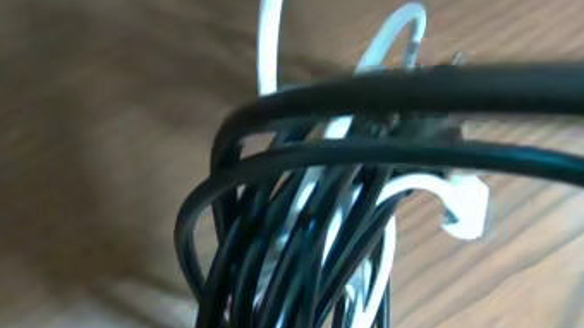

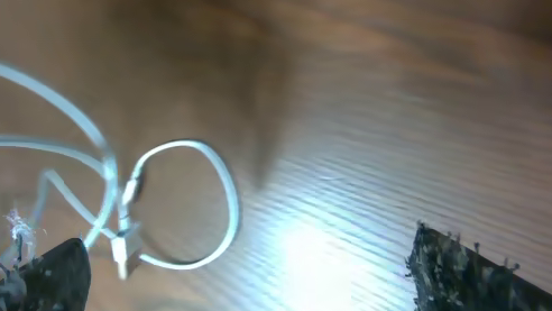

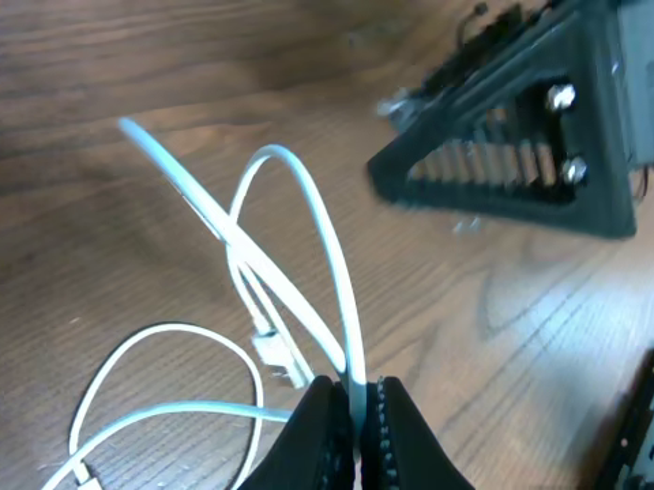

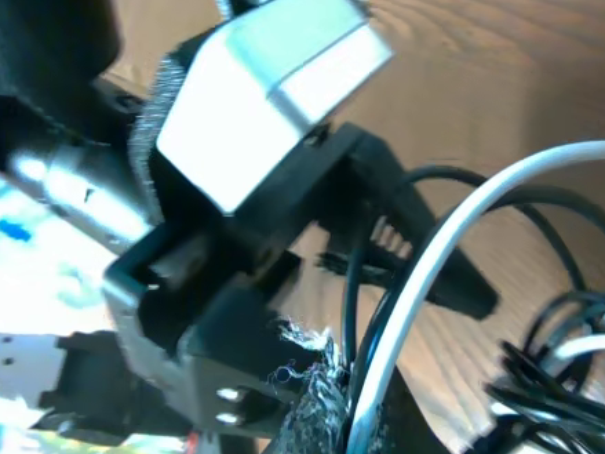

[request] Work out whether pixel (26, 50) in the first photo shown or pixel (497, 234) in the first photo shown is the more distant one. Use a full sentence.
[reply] Of pixel (26, 50) in the first photo shown and pixel (497, 234) in the first photo shown, the one with the larger depth is pixel (497, 234) in the first photo shown.
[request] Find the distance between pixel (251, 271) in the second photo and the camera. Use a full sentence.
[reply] Pixel (251, 271) in the second photo appears at a camera distance of 9.0 inches.
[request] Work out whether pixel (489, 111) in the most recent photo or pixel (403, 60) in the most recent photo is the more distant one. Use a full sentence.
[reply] Between pixel (489, 111) in the most recent photo and pixel (403, 60) in the most recent photo, the object deeper in the scene is pixel (403, 60) in the most recent photo.
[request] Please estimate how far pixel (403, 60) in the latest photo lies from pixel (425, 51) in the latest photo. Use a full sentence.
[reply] The 3D distance between pixel (403, 60) in the latest photo and pixel (425, 51) in the latest photo comes to 1.2 inches.
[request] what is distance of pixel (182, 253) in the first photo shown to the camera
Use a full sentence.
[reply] Pixel (182, 253) in the first photo shown sits 5.5 inches from the camera.
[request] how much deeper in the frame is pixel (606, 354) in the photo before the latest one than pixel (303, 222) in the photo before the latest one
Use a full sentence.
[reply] Along the depth axis, pixel (606, 354) in the photo before the latest one lies beyond pixel (303, 222) in the photo before the latest one by 5.4 inches.
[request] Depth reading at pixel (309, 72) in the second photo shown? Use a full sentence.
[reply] The estimated depth of pixel (309, 72) in the second photo shown from the camera is 7.8 inches.
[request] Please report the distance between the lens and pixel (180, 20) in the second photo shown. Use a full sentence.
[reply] From where the picture was taken, pixel (180, 20) in the second photo shown is about 9.1 inches away.
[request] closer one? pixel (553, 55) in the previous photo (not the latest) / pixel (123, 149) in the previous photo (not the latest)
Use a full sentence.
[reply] From the camera's viewpoint, the closer of pixel (553, 55) in the previous photo (not the latest) and pixel (123, 149) in the previous photo (not the latest) is pixel (553, 55) in the previous photo (not the latest).
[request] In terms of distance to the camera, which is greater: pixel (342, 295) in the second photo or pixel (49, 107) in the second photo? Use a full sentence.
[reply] In terms of distance to the camera, between pixel (342, 295) in the second photo and pixel (49, 107) in the second photo the larger belongs to pixel (49, 107) in the second photo.
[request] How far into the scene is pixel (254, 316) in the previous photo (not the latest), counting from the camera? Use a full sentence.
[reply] Measured from the camera, pixel (254, 316) in the previous photo (not the latest) is 9.8 inches away.
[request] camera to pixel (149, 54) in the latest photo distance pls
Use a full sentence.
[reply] The range from the camera to pixel (149, 54) in the latest photo is 32.9 inches.
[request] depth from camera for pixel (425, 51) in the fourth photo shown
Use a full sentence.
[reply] The distance from the camera to pixel (425, 51) in the fourth photo shown comes out to 14.4 inches.
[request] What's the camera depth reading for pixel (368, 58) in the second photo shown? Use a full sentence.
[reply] Relative to the camera, pixel (368, 58) in the second photo shown sits at a depth of 7.3 inches.
